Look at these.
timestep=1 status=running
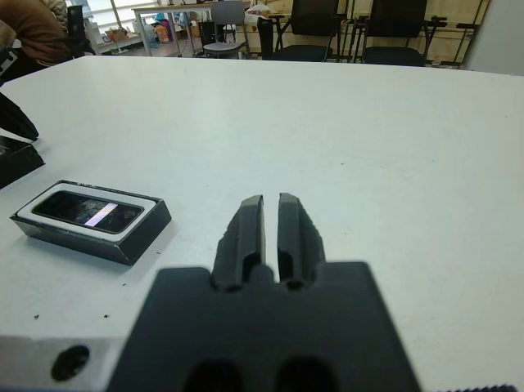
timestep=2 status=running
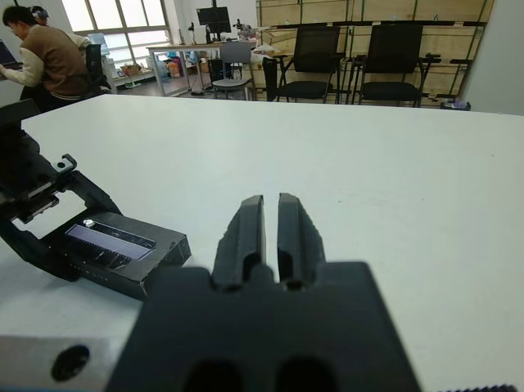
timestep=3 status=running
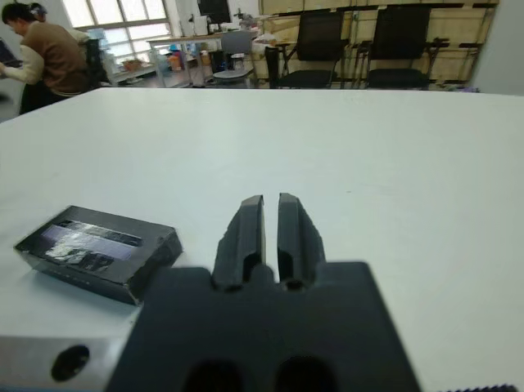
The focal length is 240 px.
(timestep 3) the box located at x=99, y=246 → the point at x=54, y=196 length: 0.176 meters.
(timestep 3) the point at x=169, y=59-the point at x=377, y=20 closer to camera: The point at x=377, y=20.
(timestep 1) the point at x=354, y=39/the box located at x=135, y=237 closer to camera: The box located at x=135, y=237.
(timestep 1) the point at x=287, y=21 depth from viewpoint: 2.238 meters.
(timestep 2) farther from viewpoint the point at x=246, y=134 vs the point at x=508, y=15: The point at x=508, y=15.
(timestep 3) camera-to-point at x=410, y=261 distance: 0.181 meters.
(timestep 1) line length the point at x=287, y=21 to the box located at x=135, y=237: 2.735 meters.
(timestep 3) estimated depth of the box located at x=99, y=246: 0.186 meters.
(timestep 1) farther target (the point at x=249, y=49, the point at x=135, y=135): The point at x=249, y=49.
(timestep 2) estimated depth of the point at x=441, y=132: 0.356 meters.
